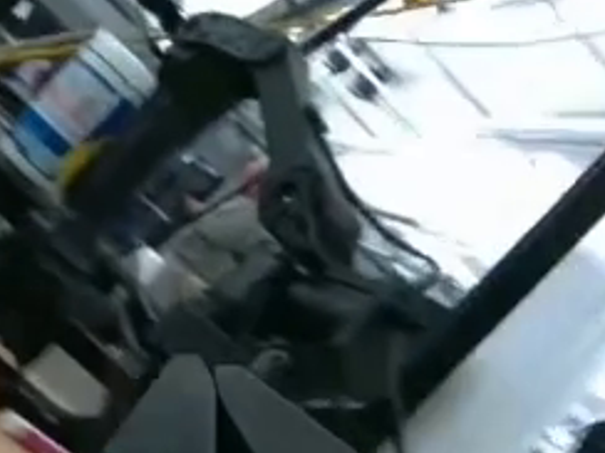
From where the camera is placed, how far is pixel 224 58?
0.736 m

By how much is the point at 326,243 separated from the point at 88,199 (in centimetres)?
27.2

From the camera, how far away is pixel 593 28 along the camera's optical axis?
182.50 inches

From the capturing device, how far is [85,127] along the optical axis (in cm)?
102.1

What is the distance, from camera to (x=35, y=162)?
3.320ft

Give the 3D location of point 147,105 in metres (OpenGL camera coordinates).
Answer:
(-0.147, 0.114, -0.746)

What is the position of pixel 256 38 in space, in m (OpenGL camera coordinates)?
(-0.045, 0.172, -0.746)

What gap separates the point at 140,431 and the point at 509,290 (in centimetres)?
81.0

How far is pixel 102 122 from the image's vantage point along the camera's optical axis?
1026mm

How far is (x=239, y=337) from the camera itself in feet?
1.754

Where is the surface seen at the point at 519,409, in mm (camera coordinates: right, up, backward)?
(1030, -903, -4161)

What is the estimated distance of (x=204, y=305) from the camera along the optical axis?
54.1cm

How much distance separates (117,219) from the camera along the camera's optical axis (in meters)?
0.739

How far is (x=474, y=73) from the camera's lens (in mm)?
5000
